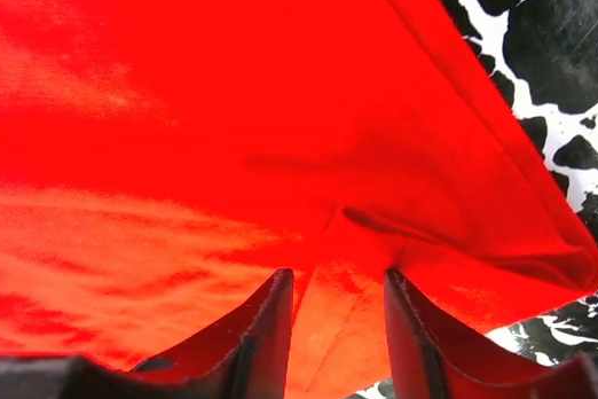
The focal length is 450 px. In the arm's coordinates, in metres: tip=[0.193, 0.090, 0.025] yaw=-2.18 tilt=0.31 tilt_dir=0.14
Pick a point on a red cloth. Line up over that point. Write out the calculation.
Red cloth: at (204, 117)
Going straight down, the gripper lands at: (345, 256)
Offset right in the picture: about -0.045 m
Offset up in the picture: about 0.048 m
Picture right, in the arm's axes = (cos(yaw), sin(yaw)) = (cos(-2.18), sin(-2.18)) = (-0.572, -0.820)
Picture up, in the arm's axes = (-sin(yaw), cos(yaw)) = (0.820, -0.572)
Move = offset right * picture right + offset up * picture up = -0.045 * (-0.572, -0.820) + 0.048 * (0.820, -0.572) = (0.065, 0.009) m
Target = tip + move = (0.193, 0.090) + (0.065, 0.009) = (0.258, 0.099) m
Length of the move = sqrt(0.065^2 + 0.009^2) = 0.066 m
Already lined up (within 0.02 m)? 0.066 >= 0.02, so no
